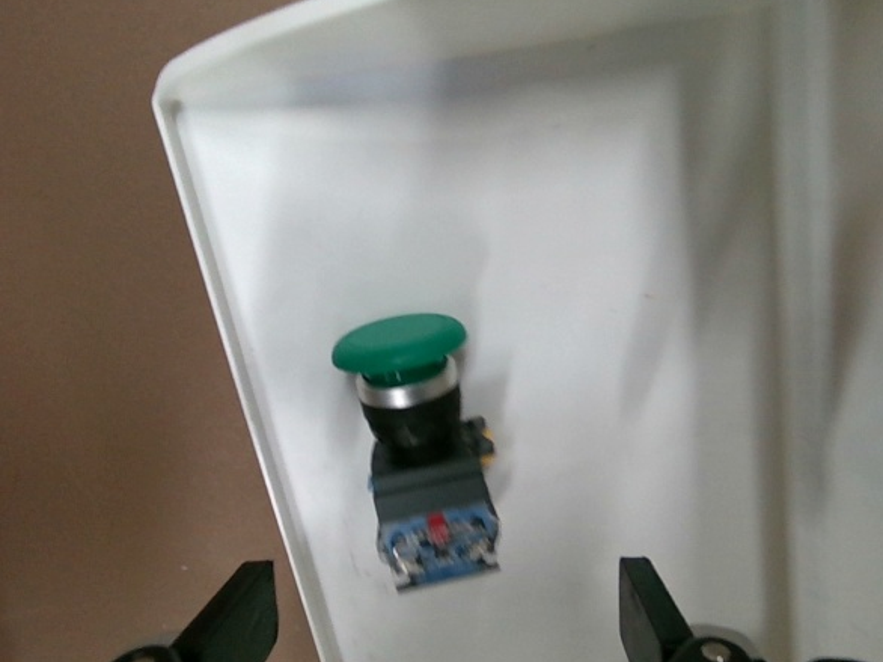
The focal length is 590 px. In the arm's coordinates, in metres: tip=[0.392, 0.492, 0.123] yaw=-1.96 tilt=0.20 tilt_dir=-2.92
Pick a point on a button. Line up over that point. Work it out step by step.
Button: pixel (415, 430)
Where the gripper would land: (443, 526)
Offset right in the picture ≈ -0.007 m
Offset up in the picture ≈ 0.026 m
Picture right, in the arm's axes = (cos(yaw), sin(yaw)) = (cos(-1.96), sin(-1.96)) = (-0.379, -0.925)
Picture up, in the arm's axes = (-sin(yaw), cos(yaw)) = (0.925, -0.379)
Move = offset right · picture right + offset up · picture up = -0.007 · (-0.379, -0.925) + 0.026 · (0.925, -0.379) = (0.027, -0.003) m
New position = tip + move = (0.392, 0.492) + (0.027, -0.003) = (0.419, 0.489) m
Length of the move = √(0.027² + (-0.003)²) = 0.027 m
Lined up before the move (within 0.02 m)? 0.027 ≥ 0.02, so no
